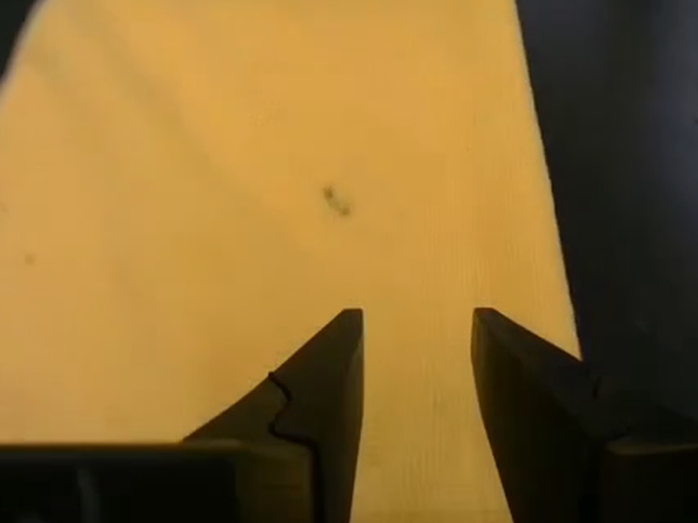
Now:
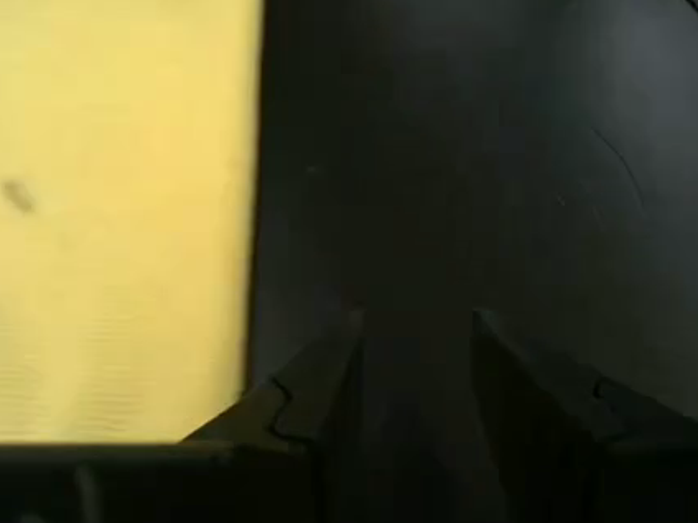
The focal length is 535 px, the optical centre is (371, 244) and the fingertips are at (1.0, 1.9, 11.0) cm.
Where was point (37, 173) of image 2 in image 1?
[348, 180]
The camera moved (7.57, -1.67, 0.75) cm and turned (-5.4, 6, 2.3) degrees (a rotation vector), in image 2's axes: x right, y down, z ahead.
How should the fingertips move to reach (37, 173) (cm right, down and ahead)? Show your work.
Match in image 1: (348, 180)
Lens distortion: small
Without the rotation = (348, 180) rotated by (5.4, -6, -2.3) degrees = (287, 129)
Shift in x = 287 - 37 = 250 px
Pixels from centre = 287 - 371 = -84 px
Depth = (focal length * move right - pixels from centre * move ahead) / shift = (535 * 7.57 - (-84) * 0.75) / 250 = (4049.95 - (-63)) / 250 = 4112.95 / 250 = 16.5 cm
Right of the camera ~ -10.5 cm
Down from the camera ~ -2.2 cm
Offset = (right, down, depth) - fingertips = (-10.5, -2.2, 16.5) - (1.0, 1.9, 11.0) = (-11.5, -4.1, 5.5) cm
Between the fingers? no
